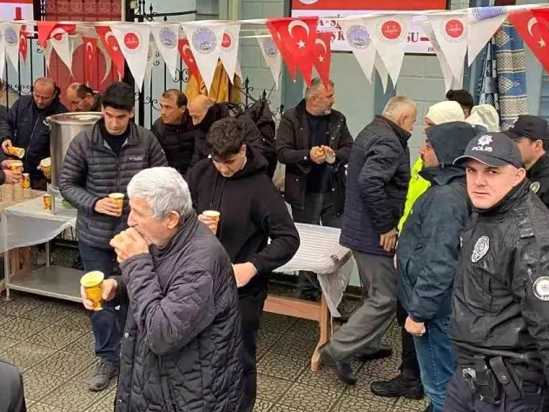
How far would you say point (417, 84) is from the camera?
8.04 metres

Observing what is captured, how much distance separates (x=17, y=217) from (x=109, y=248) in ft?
5.84

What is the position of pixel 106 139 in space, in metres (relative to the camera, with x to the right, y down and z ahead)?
(-1.09, -0.43, 4.59)

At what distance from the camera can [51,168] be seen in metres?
6.21

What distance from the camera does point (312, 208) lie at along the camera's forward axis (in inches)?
255

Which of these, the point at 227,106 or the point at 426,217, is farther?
the point at 227,106

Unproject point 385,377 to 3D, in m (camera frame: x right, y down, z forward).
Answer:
(0.76, 1.18, 5.24)

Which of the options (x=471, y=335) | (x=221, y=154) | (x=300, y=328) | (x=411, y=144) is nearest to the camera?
(x=471, y=335)

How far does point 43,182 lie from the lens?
7170 mm

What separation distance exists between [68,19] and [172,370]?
5996mm

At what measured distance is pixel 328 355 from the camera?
5.00m

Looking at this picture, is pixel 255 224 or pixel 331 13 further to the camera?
pixel 331 13

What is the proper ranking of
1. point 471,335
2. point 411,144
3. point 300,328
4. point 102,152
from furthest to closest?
point 411,144 > point 300,328 > point 102,152 > point 471,335

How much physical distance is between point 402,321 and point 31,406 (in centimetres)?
239

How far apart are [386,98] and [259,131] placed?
2.48 metres

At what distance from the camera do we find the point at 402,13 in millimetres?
4409

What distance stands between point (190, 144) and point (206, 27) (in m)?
1.37

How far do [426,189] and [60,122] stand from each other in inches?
131

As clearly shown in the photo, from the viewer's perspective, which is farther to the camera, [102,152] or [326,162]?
[326,162]

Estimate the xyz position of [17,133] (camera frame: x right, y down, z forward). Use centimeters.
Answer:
(-262, -74, 714)

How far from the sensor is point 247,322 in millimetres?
3759

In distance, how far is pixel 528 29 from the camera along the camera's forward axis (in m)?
4.08

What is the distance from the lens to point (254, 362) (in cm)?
373
